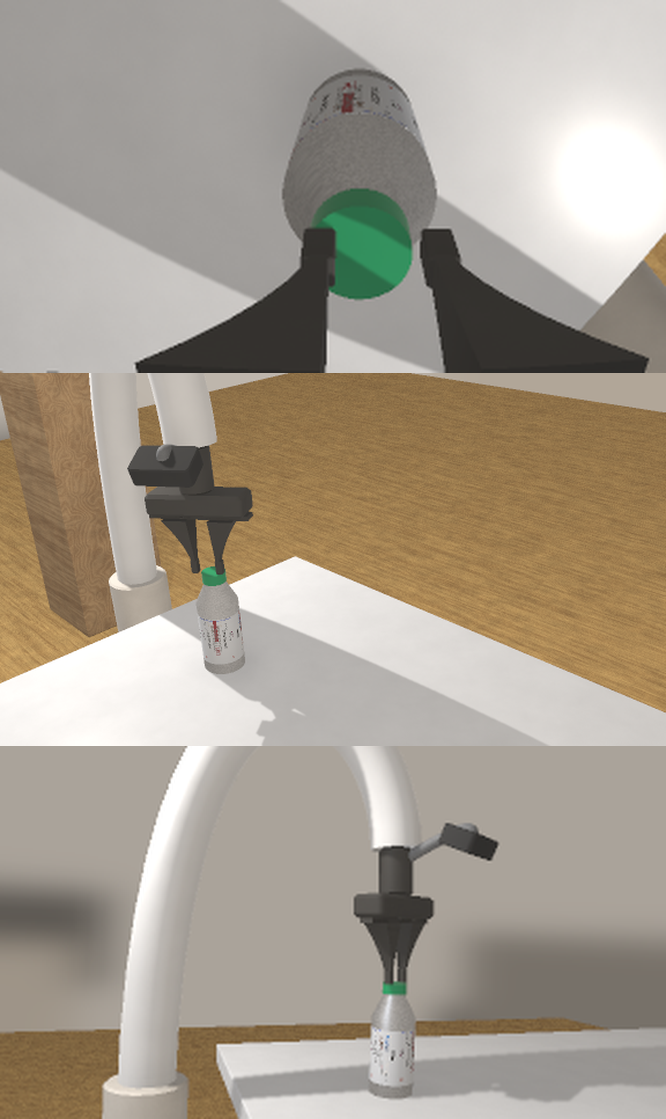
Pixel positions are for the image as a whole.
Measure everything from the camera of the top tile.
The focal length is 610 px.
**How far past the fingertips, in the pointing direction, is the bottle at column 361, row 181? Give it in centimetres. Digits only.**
1.9

